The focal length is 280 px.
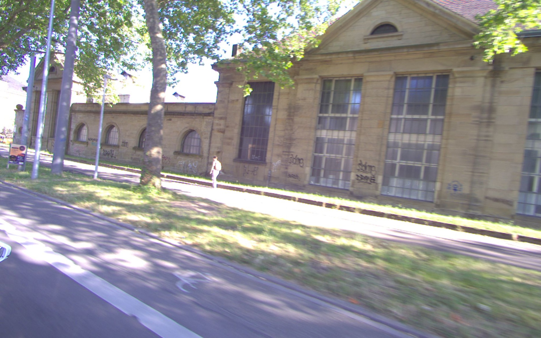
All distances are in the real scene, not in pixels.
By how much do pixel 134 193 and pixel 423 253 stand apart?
8.76 metres

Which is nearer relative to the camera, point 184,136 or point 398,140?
point 398,140

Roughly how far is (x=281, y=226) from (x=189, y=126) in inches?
649

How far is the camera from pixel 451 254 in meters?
6.50

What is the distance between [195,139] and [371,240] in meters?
17.4

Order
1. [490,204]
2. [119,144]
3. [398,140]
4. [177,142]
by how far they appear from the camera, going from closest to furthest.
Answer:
[490,204] < [398,140] < [177,142] < [119,144]

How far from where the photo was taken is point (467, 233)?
10077mm

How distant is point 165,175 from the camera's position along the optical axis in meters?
17.7

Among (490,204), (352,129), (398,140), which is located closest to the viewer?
(490,204)

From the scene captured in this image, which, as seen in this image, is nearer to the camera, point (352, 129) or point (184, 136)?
point (352, 129)

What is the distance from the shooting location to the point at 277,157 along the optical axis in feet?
58.4

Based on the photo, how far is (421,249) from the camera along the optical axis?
673 centimetres

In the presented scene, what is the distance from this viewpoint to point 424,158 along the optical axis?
14.1 m

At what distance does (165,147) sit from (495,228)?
21.5 m

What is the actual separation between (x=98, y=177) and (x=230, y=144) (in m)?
8.26

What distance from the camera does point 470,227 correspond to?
401 inches

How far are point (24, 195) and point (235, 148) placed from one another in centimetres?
1210

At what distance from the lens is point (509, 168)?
12.3 meters

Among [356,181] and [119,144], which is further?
[119,144]

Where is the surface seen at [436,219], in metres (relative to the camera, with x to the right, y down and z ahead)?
(6.45, 1.63, 10.85)

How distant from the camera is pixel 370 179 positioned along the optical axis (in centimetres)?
1482

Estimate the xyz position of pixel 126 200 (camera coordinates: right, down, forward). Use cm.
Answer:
(-433, 68, 830)

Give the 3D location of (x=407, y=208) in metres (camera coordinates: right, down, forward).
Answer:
(6.77, 1.51, 13.91)
